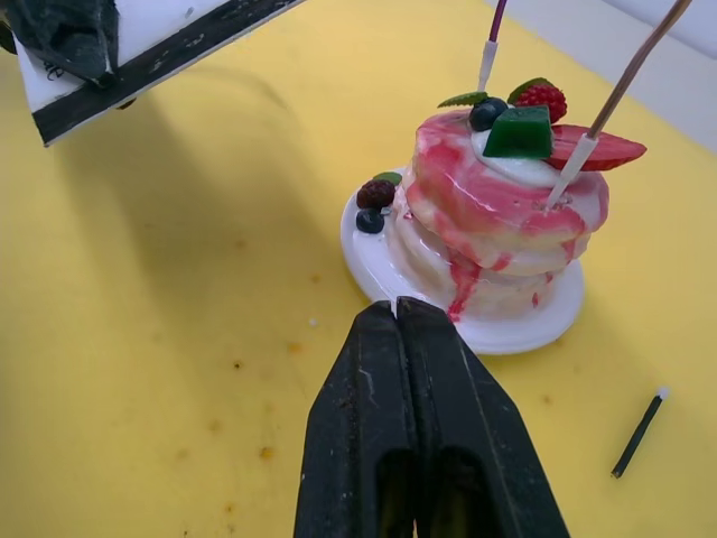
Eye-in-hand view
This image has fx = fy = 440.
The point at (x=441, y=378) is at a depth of 0.07 m.
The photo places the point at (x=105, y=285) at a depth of 0.19 m.
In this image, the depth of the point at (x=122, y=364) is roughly 0.17 m.
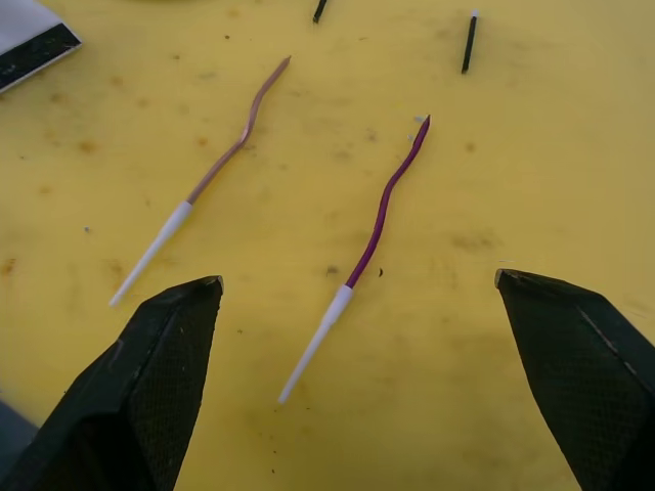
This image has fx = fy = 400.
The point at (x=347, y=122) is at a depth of 0.19 m.
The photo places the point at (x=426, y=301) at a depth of 0.15 m.
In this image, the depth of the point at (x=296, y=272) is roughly 0.15 m.
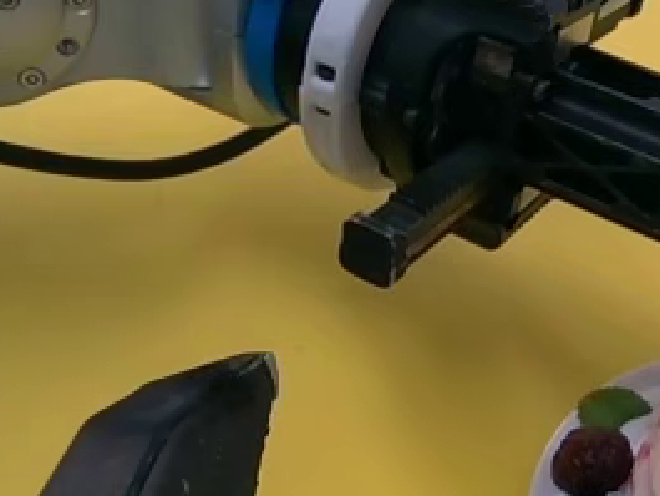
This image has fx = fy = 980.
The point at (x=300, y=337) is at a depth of 0.28 m.
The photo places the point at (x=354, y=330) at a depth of 0.29 m.
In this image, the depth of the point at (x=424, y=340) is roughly 0.28 m.
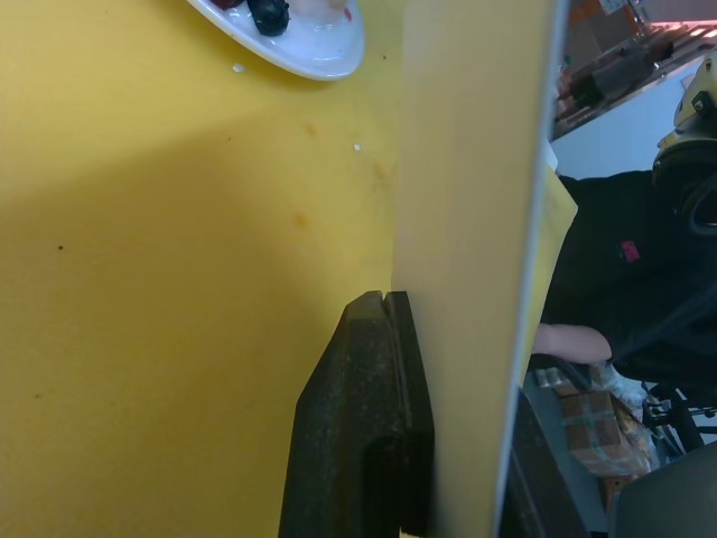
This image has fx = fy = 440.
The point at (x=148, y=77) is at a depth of 0.12 m.
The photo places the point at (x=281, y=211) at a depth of 0.14 m.
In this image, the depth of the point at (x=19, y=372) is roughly 0.08 m.
